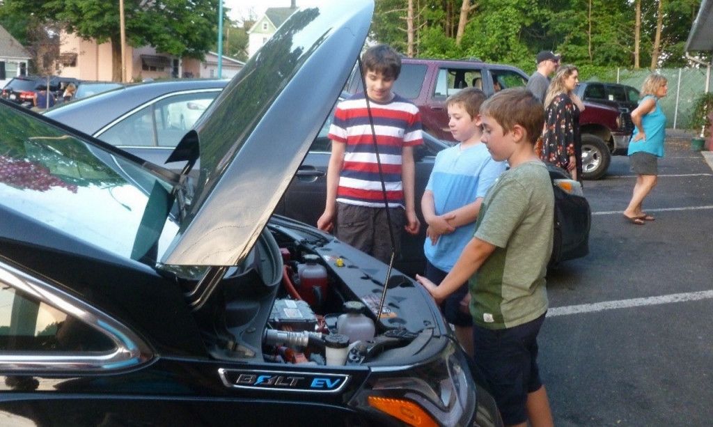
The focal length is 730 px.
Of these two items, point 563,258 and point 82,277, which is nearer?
point 82,277

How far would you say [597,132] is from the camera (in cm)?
1403

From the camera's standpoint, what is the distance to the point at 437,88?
33.3 feet

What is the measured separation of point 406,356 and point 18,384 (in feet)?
3.16

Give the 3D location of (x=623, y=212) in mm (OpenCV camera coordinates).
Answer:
(3359, -18, 9242)

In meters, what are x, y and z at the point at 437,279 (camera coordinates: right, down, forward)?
(0.39, 0.32, 3.57)

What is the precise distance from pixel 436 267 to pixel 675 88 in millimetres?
27262

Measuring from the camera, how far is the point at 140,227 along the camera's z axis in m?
2.08

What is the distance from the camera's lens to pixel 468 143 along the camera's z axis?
11.4 feet

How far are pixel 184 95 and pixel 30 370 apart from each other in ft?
12.0

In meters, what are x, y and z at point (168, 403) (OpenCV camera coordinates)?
(-0.42, 0.43, 1.65)

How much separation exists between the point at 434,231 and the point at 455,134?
47 cm

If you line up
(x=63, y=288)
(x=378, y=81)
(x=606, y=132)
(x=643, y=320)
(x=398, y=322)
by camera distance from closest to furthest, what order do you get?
(x=63, y=288)
(x=398, y=322)
(x=378, y=81)
(x=643, y=320)
(x=606, y=132)

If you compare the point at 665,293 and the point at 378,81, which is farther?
the point at 665,293

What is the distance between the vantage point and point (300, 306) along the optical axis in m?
2.44

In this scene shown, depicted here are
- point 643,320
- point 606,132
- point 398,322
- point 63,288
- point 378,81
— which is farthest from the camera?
point 606,132

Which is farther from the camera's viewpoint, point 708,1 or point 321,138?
point 708,1

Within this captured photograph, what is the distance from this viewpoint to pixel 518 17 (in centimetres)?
3272

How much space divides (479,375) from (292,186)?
2.77m

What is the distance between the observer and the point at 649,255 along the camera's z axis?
23.0 ft

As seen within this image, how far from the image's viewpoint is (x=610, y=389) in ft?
13.3

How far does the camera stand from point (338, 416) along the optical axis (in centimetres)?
177

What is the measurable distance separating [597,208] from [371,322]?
7.92 m
